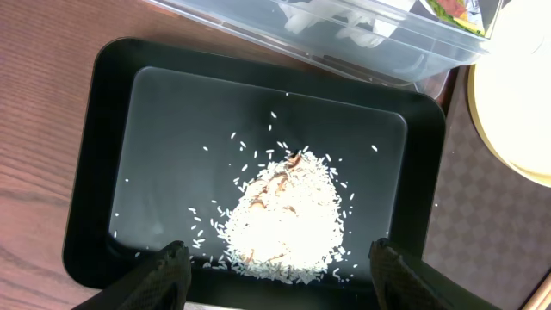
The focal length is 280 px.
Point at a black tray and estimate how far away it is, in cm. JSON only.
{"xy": [176, 97], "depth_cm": 24.2}
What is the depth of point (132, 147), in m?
0.24
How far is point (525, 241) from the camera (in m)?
0.27
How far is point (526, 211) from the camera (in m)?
0.27
